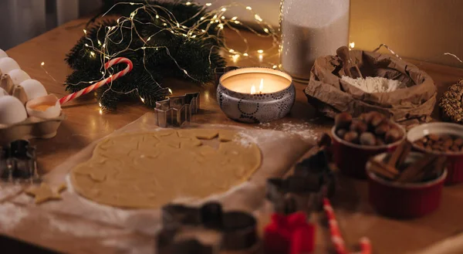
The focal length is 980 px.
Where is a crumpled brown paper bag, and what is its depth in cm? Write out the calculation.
Pixel: (363, 101)
Endpoints: (309, 81), (434, 95)
Apparent size = sqrt((434 - 309)**2 + (95 - 81)**2) = 126 px
Physical size ~ 18.0 cm
Distance = focal length * physical size / apparent size = 980 * 18.0 / 126 = 140.0 cm
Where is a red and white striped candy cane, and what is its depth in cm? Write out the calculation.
Pixel: (103, 81)
Endpoints: (61, 104), (131, 61)
Apparent size = sqrt((131 - 61)**2 + (104 - 61)**2) = 82 px
Physical size ~ 12.5 cm
Distance = focal length * physical size / apparent size = 980 * 12.5 / 82 = 149.4 cm
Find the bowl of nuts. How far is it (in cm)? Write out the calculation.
Pixel: (363, 140)
Endpoints: (333, 156), (395, 123)
Apparent size = sqrt((395 - 333)**2 + (156 - 123)**2) = 70 px
Physical size ~ 9.2 cm
Distance = focal length * physical size / apparent size = 980 * 9.2 / 70 = 128.8 cm
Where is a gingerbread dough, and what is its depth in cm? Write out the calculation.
Pixel: (164, 167)
Endpoints: (72, 178), (260, 155)
Apparent size = sqrt((260 - 72)**2 + (178 - 155)**2) = 189 px
Physical size ~ 25.2 cm
Distance = focal length * physical size / apparent size = 980 * 25.2 / 189 = 130.7 cm
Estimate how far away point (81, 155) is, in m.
1.338
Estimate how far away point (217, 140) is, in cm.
138.0
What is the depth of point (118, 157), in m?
1.324
